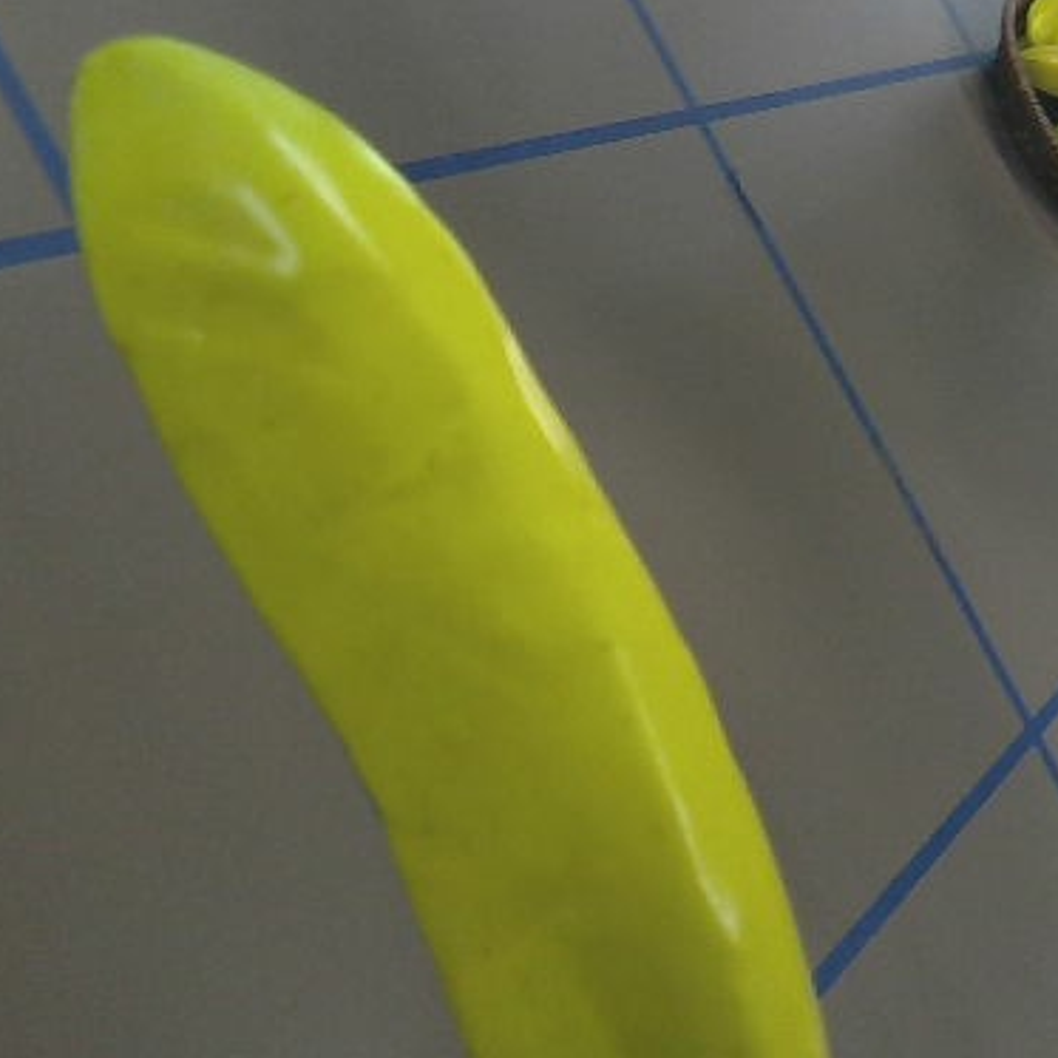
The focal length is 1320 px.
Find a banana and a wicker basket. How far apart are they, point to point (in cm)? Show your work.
Banana: at (378, 460), depth ~ 14.4 cm
Wicker basket: at (1033, 114), depth ~ 100.0 cm
Offset across the image ~ 44.5 cm
Depth offset = 100.0 - 14.4 = 85.6 cm
Total distance = sqrt(offset across the image**2 + depth offset**2) = sqrt(44.5**2 + 85.6**2) = 96.5 cm
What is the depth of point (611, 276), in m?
0.659
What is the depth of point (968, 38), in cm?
105.2
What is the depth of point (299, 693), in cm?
46.5
